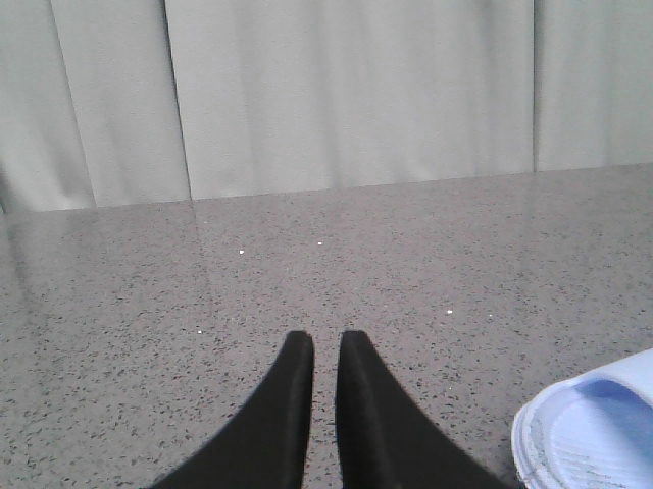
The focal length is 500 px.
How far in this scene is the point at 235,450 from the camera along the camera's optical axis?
0.225 feet

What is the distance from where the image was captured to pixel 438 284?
1.215 feet

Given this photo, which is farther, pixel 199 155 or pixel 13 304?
pixel 199 155

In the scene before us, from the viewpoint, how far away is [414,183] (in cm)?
63.1

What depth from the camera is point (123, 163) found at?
61.4 centimetres

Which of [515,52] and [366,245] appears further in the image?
[515,52]

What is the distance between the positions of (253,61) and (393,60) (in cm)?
16.7

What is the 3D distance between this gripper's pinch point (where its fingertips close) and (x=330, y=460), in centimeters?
12.7

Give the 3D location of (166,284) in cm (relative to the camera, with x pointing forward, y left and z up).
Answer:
(40.6, 12.9, -4.9)

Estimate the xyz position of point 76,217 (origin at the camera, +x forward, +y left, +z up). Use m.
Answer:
(0.598, 0.296, 0.008)

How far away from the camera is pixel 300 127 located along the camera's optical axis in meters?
0.62

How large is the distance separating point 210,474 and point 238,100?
22.29 inches

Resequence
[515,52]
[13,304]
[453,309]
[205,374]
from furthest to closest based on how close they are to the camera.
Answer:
[515,52], [13,304], [453,309], [205,374]

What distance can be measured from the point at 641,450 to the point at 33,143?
65.3 cm

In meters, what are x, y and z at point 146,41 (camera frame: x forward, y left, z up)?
(0.571, 0.203, 0.206)

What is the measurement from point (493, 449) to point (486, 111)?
490 millimetres

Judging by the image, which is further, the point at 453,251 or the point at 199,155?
the point at 199,155

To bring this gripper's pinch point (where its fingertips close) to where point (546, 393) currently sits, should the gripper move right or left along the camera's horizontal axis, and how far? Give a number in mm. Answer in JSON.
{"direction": "right", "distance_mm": 92}

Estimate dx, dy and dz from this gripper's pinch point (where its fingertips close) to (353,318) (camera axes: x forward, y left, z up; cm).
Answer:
(21.8, -1.8, -3.0)

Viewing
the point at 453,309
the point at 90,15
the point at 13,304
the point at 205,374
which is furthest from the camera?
the point at 90,15

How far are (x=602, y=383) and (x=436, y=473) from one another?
18.4 cm

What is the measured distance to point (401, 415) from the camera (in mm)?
80

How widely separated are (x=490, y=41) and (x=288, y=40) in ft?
0.79

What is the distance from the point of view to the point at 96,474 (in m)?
0.23

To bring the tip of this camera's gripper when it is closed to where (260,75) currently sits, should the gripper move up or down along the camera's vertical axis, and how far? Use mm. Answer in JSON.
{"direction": "up", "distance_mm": 206}

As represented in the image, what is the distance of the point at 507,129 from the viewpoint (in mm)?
633

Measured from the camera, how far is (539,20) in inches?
23.31
